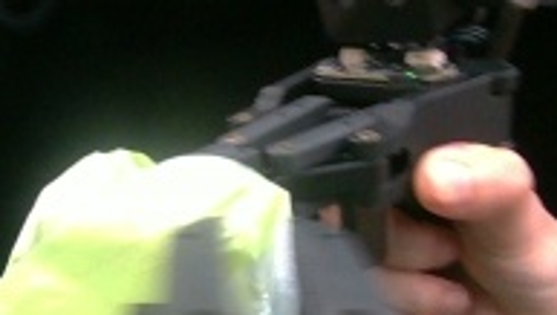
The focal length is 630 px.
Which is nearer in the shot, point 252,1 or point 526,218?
point 526,218

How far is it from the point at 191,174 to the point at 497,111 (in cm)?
10.5

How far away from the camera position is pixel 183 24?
1.322m

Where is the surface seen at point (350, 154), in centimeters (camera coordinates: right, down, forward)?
(1.9, 0.0, 17.9)

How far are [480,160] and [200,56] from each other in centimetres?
117.7

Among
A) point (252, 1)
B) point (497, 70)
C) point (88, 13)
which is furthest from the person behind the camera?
point (88, 13)

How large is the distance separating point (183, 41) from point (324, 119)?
1157 millimetres

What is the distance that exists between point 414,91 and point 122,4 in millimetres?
1261

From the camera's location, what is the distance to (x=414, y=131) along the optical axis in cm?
18.4

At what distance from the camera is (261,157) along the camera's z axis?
19.1 cm

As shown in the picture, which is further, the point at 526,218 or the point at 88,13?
the point at 88,13

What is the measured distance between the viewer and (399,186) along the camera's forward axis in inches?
7.18

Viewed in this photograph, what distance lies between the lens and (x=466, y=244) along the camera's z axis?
224mm

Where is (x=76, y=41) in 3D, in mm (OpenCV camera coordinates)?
(-464, -264, 1425)

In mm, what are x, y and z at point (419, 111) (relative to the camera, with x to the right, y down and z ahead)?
(39, -12, 185)

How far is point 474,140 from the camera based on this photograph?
0.200 meters

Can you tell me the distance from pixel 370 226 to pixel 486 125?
0.047 meters

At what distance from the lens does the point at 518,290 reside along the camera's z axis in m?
0.232

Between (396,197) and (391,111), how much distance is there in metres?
0.025

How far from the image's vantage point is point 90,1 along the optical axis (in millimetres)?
1388

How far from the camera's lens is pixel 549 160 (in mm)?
1172

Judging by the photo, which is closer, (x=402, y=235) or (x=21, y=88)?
(x=402, y=235)

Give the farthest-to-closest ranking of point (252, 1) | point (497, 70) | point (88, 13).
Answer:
point (88, 13)
point (252, 1)
point (497, 70)
